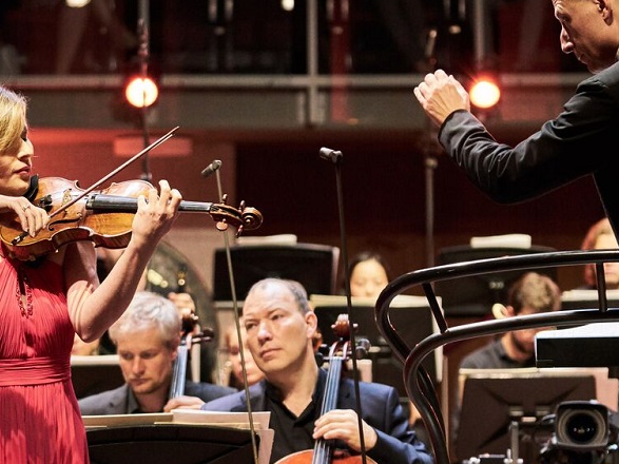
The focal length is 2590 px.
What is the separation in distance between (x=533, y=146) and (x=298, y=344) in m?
3.91

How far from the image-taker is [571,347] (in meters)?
4.85

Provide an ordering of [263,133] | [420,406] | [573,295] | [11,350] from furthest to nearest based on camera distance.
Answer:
[263,133], [573,295], [11,350], [420,406]

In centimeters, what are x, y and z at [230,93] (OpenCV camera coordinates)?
(-57, -100, 1876)

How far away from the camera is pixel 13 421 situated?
538 cm

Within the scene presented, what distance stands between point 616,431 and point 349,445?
165 cm

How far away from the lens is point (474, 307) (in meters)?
13.7

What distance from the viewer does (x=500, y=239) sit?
13660mm

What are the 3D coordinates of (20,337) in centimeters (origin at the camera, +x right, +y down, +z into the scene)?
(-61, 22, 544)

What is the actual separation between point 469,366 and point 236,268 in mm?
1364

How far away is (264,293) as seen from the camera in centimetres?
869

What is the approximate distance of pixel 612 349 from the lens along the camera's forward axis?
4.90m

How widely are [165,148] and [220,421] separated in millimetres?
12184

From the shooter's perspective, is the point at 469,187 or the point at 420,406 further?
the point at 469,187

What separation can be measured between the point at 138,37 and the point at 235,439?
11626mm

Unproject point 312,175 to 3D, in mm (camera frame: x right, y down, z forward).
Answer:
(26, -461, 21186)

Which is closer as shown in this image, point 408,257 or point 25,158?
point 25,158

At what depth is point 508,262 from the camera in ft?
12.9

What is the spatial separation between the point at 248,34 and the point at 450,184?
3078 mm

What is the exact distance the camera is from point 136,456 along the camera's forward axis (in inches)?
270

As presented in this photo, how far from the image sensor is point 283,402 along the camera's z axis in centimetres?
862

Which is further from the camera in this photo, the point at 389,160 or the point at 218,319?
the point at 389,160

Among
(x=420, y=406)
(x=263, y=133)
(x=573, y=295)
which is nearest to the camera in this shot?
(x=420, y=406)
